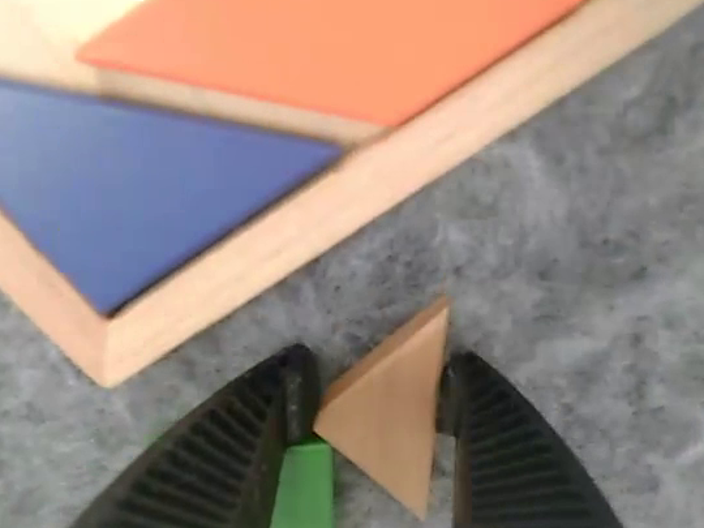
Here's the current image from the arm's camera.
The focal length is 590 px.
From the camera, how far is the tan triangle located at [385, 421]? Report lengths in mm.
120 mm.

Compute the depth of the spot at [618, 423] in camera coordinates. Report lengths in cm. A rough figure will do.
13 cm.

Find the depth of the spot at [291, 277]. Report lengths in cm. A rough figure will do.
11 cm.

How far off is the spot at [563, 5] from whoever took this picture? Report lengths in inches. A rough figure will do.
4 in.

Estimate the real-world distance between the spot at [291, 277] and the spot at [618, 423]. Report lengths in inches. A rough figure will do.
3 in.

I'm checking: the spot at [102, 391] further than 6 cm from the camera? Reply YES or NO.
YES.

